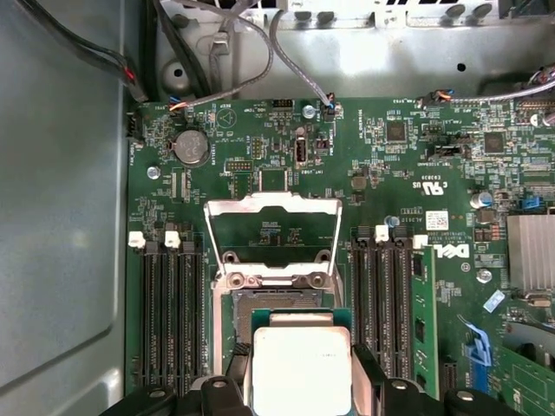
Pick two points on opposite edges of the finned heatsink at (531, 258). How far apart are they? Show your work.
Actual size ≈ 4.2 cm
Endpoints: (530, 214), (532, 290)
Apparent size = √((532 - 530)² + (290 - 214)²) = 76 px
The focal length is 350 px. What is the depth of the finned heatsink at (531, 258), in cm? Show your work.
Distance = focal length × actual size / apparent size = 350 × 4.2 / 76 = 19.3 cm
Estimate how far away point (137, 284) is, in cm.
20.2
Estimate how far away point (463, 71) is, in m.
0.221
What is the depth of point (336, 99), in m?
0.208
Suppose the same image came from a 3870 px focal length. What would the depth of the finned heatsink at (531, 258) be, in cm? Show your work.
Distance = focal length × actual size / apparent size = 3870 × 4.2 / 76 = 213.9 cm
